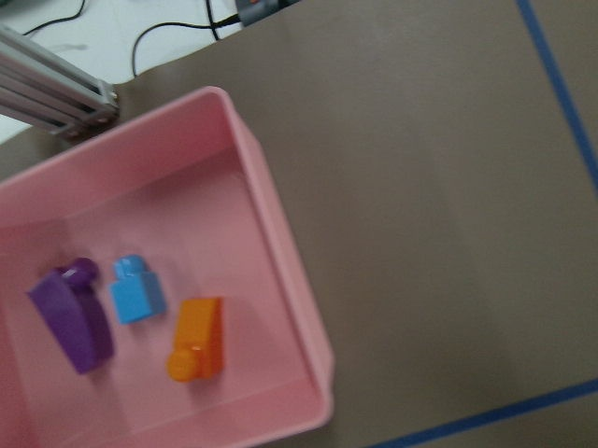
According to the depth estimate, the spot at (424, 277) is 0.36 metres from the camera.
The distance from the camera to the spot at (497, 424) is 0.35 metres.
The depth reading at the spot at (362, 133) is 0.38 metres.
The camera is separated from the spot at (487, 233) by 0.36 metres.
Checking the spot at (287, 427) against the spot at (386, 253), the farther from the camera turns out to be the spot at (386, 253).
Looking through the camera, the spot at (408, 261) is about 0.37 metres away.
